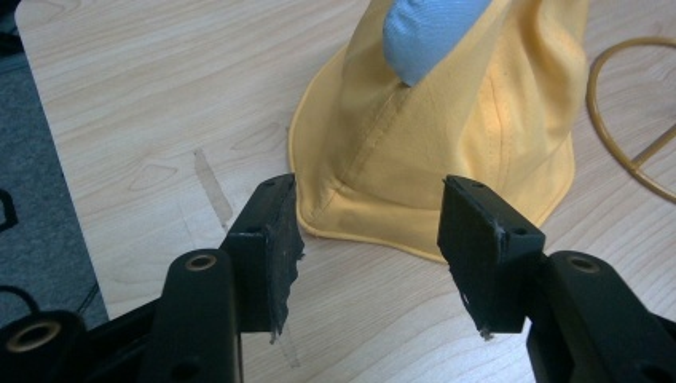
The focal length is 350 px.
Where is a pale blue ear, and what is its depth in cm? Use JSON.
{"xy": [426, 26], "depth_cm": 11.4}
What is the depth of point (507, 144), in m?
0.172
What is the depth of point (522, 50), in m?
0.163
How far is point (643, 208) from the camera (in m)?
0.241
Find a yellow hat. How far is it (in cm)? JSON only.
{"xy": [383, 134], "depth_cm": 15.8}
